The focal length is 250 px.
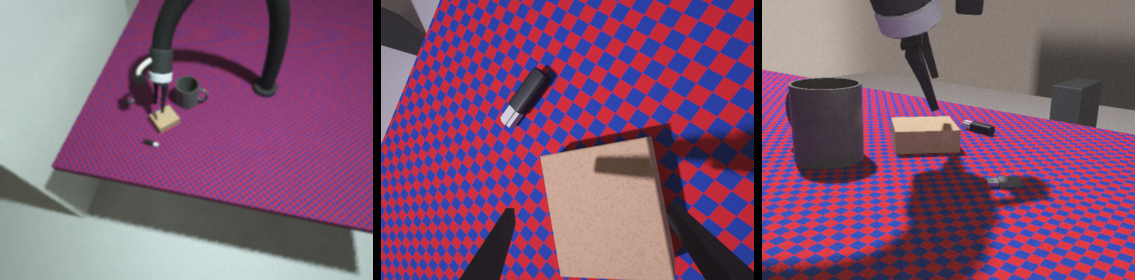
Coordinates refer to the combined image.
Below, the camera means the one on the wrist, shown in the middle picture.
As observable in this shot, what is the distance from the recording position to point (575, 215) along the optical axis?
0.510 ft

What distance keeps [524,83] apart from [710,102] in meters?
0.125

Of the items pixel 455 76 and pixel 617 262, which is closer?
pixel 617 262

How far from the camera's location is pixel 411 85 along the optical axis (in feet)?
0.846

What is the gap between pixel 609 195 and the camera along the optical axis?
147 millimetres

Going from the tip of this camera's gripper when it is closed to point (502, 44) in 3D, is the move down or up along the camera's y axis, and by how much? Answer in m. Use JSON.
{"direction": "up", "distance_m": 0.112}

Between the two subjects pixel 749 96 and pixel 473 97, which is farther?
pixel 473 97

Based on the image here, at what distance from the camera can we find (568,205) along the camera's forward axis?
15.7cm

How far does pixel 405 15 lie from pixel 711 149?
76.03 inches

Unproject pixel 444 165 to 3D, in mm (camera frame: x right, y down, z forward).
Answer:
(-120, 25, 242)

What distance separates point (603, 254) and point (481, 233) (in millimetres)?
127

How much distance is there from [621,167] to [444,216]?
191 mm

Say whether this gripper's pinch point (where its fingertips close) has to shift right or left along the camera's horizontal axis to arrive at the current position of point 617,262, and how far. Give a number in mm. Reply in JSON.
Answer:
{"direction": "right", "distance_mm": 19}

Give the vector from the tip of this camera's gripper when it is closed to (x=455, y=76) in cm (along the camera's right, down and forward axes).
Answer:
(-11.5, -9.1, 12.5)

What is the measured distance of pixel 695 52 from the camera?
0.152 meters

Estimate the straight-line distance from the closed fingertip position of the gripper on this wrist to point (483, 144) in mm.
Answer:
144

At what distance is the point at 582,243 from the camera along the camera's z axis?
15.4 centimetres

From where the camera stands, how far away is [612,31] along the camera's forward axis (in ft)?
0.565

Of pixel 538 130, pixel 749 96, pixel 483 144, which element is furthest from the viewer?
pixel 483 144

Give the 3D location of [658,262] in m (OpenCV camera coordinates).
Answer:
(0.050, 0.067, 0.136)

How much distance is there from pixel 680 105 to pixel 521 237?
0.159 m

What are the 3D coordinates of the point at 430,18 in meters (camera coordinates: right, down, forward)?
(-0.799, -0.711, 1.455)

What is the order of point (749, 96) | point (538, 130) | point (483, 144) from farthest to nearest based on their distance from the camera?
point (483, 144) > point (538, 130) > point (749, 96)

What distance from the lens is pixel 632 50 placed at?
0.548 feet

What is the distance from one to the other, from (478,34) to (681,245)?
229mm

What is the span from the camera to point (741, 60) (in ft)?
0.469
